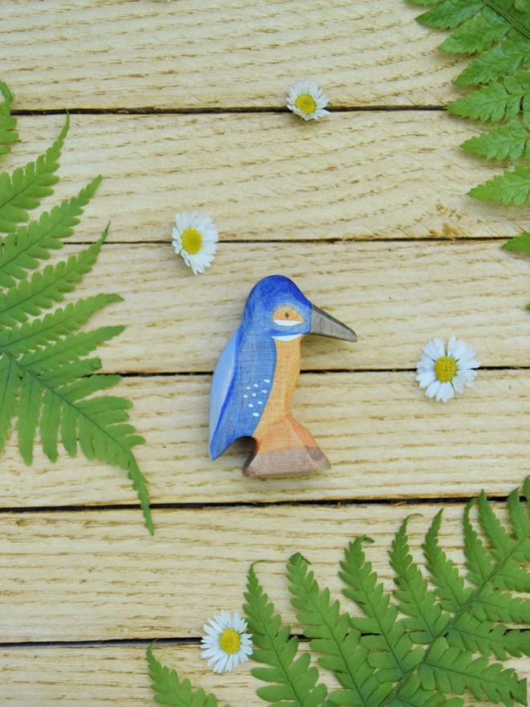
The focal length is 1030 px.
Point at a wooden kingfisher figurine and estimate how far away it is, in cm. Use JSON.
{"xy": [269, 381], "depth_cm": 38.7}
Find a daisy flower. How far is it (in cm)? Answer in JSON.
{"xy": [226, 642], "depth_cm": 39.2}
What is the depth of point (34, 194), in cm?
40.1
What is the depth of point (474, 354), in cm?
40.8
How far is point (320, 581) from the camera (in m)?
0.402
